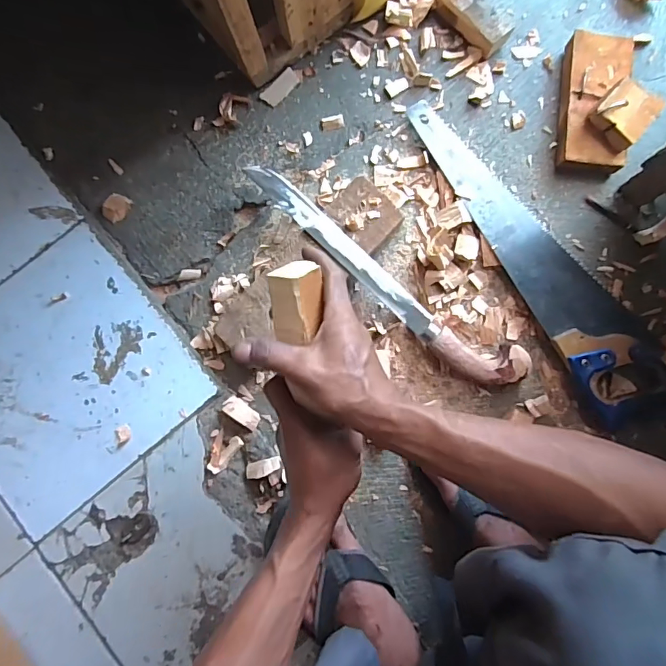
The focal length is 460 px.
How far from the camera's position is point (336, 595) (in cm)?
53.9

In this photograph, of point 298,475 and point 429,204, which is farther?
point 429,204

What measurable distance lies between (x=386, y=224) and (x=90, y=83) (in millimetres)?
463

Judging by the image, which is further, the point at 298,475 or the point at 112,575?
the point at 112,575

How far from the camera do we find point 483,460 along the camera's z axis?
0.336 metres

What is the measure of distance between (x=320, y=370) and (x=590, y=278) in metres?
0.407

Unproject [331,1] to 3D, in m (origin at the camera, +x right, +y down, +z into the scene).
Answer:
(-0.002, -0.416, 0.551)

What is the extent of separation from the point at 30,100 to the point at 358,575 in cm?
75.3

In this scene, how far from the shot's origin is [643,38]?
576 millimetres

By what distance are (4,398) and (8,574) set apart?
0.699 ft

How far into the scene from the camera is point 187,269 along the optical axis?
2.051 ft

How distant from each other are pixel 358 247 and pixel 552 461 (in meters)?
0.343

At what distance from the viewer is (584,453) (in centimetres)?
32.5

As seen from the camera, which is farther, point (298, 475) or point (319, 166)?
point (319, 166)

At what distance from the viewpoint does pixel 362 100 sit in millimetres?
604

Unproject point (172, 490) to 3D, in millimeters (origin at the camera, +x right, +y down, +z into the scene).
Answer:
(-197, 193, 601)

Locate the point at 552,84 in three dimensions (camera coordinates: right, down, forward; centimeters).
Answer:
(29.6, -33.5, 58.3)

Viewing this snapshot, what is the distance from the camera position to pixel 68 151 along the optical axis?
638mm

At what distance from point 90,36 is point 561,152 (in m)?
0.669

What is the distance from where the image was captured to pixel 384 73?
0.601 m

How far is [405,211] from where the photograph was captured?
59.7 centimetres
